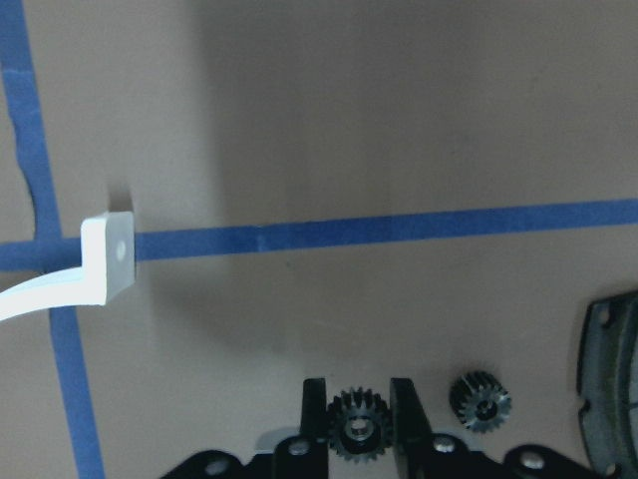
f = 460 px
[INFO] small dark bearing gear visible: True.
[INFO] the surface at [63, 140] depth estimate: 15.1 cm.
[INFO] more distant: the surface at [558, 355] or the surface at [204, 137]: The surface at [558, 355].
